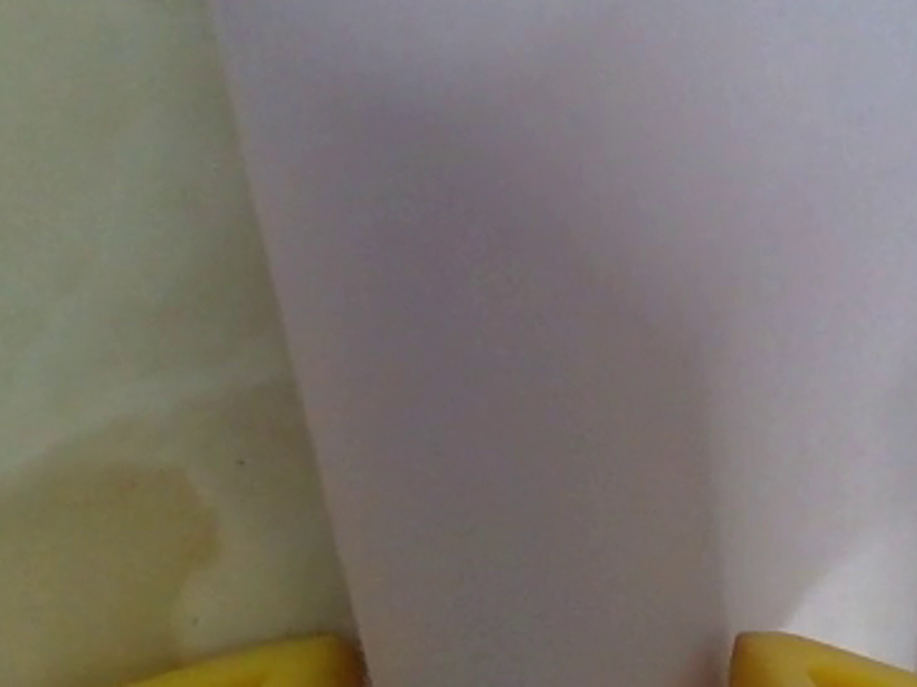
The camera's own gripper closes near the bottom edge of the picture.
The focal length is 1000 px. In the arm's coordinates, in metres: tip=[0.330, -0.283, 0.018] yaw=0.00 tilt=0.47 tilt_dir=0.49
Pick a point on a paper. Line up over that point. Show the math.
Paper: pixel (654, 26)
Where the gripper would land: (527, 667)
Offset right in the picture ~ 0.012 m
Offset up in the picture ~ 0.059 m
Picture right, in the arm's axes = (cos(yaw), sin(yaw)) = (cos(0.00), sin(0.00)) = (1.000, 0.000)
Picture up, in the arm's axes = (-sin(yaw), cos(yaw)) = (0.000, 1.000)
Move = offset right * picture right + offset up * picture up = 0.012 * (1.000, 0.000) + 0.059 * (0.000, 1.000) = (0.012, 0.059) m
Goal = tip + move = (0.330, -0.283) + (0.012, 0.059) = (0.342, -0.224) m
Distance to move = sqrt(0.012**2 + 0.059**2) = 0.060 m
Lined up before moving (within 0.02 m)? 0.060 >= 0.02, so no
